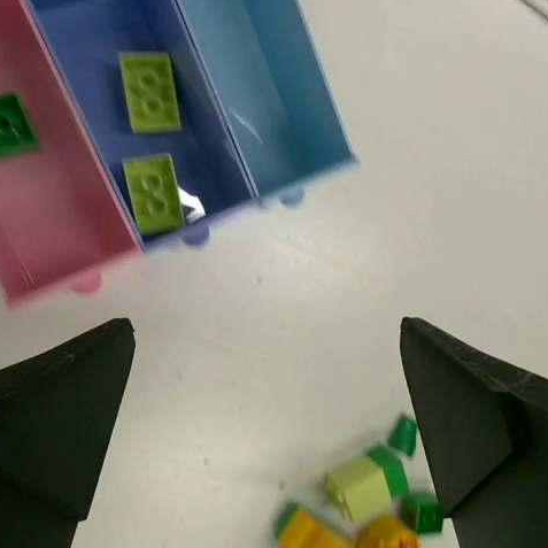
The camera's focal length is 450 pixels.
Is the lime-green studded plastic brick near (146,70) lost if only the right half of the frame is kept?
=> yes
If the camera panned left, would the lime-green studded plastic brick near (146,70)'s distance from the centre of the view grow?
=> no
